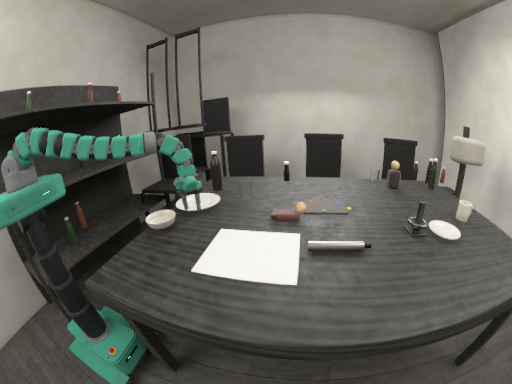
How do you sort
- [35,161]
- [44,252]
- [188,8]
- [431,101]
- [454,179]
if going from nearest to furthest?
[44,252] < [35,161] < [188,8] < [454,179] < [431,101]

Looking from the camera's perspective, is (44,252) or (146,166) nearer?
(44,252)

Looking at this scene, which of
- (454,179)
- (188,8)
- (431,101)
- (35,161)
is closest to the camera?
(35,161)

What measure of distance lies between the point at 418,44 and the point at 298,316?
4.09 metres

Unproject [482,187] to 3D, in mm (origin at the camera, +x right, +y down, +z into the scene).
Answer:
(2912, -58, 1438)

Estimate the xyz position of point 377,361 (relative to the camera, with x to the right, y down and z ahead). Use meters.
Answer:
(0.692, 0.966, 0.724)

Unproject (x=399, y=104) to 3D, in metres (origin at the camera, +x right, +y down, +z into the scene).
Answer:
(2.267, -1.382, 2.452)

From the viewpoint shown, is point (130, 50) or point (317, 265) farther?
point (130, 50)

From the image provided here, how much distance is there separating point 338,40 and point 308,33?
0.47 m

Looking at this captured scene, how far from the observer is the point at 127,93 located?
2.08m

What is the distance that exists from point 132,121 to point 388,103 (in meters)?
3.75

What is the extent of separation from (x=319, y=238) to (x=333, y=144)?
1728 millimetres

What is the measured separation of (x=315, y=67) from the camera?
8.412 feet

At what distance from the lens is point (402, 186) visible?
1212 mm

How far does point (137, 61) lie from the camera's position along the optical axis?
6.920 feet

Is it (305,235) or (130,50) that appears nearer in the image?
(305,235)

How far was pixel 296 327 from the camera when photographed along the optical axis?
38.9 cm

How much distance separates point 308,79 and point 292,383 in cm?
335.8

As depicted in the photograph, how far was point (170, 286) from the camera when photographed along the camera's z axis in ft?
1.72

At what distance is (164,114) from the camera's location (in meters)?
2.95

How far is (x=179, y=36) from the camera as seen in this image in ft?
6.07

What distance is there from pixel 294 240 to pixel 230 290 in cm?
31.7

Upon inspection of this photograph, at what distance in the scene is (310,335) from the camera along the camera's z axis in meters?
0.36
